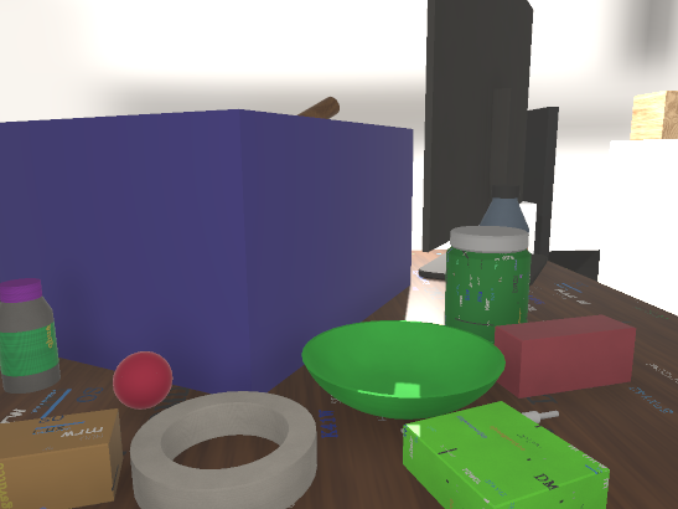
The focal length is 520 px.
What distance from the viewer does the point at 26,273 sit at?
493 millimetres

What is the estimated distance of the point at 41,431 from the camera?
0.966 ft

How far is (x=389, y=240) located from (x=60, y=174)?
375 millimetres

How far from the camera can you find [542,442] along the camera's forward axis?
0.294 metres

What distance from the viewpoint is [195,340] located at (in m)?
0.415

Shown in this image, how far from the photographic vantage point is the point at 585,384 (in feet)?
1.376

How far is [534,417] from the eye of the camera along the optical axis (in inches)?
14.31

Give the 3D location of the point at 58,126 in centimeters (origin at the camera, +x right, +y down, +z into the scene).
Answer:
(-23.8, -10.9, 43.8)

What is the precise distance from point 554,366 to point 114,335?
0.370 m

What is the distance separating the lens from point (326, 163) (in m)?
0.484

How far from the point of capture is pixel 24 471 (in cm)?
27.2

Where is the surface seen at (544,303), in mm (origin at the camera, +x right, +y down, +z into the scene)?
(260, 62, 656)

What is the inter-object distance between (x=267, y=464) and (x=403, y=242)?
0.465 meters

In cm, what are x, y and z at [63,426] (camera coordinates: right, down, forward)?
(-16.0, 10.0, 30.0)

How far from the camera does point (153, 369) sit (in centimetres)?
38.0
